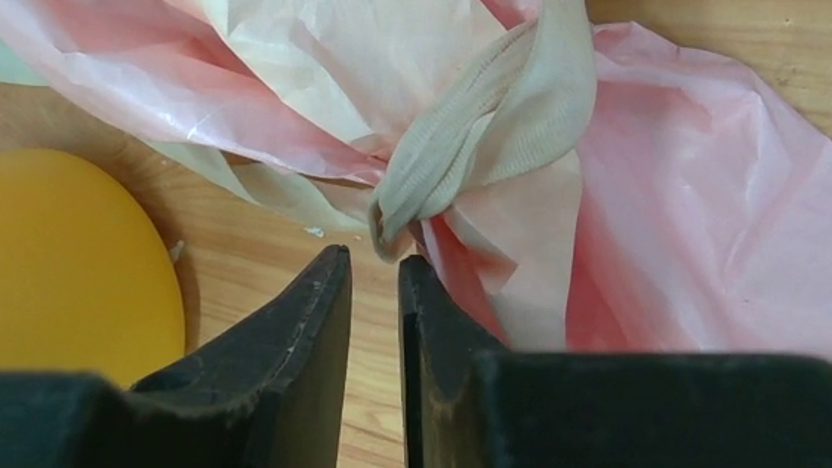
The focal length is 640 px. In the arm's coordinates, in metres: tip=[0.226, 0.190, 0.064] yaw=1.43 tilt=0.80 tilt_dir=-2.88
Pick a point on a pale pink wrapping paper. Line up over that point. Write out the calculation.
Pale pink wrapping paper: pixel (742, 253)
Where the gripper would land: (440, 220)
Offset right in the image ~ 0.082 m
Offset up in the image ~ -0.002 m
Image right, in the arm's axes = (cos(yaw), sin(yaw)) = (cos(1.43), sin(1.43)) = (0.140, 0.990)
Image up, in the arm's axes = (-sin(yaw), cos(yaw)) = (-0.990, 0.140)
Move = offset right * image right + offset up * image up = 0.082 * (0.140, 0.990) + (-0.002) * (-0.990, 0.140) = (0.013, 0.081) m
New position = tip + move = (0.226, 0.190) + (0.013, 0.081) = (0.239, 0.271) m
Distance to move = sqrt(0.013**2 + 0.081**2) = 0.082 m
Lined up before the move (within 0.02 m)? 0.082 >= 0.02, so no
